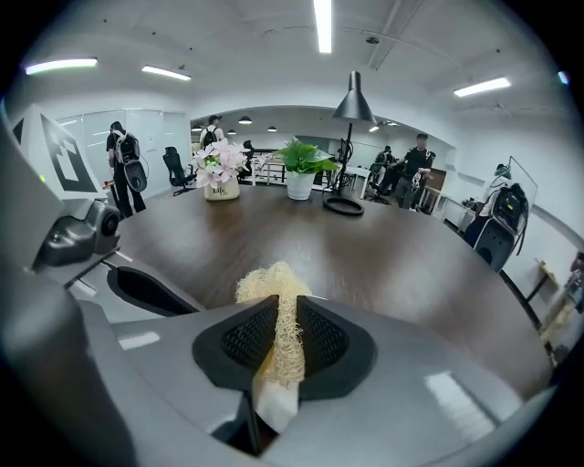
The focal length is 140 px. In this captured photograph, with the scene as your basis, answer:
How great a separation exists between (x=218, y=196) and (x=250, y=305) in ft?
1.394

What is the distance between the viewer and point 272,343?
95 mm

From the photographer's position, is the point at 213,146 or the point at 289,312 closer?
the point at 289,312

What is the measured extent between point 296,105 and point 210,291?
4046 millimetres

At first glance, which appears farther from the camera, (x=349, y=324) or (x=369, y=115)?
(x=369, y=115)

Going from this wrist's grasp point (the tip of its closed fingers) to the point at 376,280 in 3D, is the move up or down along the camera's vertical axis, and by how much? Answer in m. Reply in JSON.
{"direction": "down", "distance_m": 0.023}

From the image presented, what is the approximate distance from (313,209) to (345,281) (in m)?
0.270

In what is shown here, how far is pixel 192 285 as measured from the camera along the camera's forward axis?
152 mm

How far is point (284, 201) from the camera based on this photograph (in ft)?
1.508

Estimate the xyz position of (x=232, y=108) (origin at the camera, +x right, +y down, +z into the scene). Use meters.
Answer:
(-1.605, -3.353, 2.918)

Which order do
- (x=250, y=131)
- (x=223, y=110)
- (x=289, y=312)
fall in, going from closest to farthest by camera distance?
(x=289, y=312)
(x=223, y=110)
(x=250, y=131)

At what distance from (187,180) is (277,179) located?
7.253ft

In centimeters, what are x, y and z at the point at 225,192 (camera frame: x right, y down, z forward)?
(-21.2, -12.3, 42.3)

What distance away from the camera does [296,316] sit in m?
0.100

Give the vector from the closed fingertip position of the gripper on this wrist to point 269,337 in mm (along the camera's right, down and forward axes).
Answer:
(-9, 30, -15)

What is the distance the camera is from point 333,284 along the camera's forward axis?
0.178 meters

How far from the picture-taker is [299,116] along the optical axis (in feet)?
11.308

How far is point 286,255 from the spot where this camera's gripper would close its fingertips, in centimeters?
11.6

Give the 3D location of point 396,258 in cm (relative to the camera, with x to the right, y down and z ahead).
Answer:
(20.7, 5.6, 22.8)

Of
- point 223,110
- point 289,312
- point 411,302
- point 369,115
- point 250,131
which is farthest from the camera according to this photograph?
point 250,131

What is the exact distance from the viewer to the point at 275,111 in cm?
340.6

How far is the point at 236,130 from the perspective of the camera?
388.0cm

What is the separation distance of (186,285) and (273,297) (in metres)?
0.135

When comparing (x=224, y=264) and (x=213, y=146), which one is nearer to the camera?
(x=224, y=264)

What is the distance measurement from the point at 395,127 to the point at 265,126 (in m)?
4.096

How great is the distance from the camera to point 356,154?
13.166ft

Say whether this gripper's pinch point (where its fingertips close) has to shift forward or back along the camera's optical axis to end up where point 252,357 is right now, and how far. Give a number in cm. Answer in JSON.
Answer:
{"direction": "back", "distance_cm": 3.5}
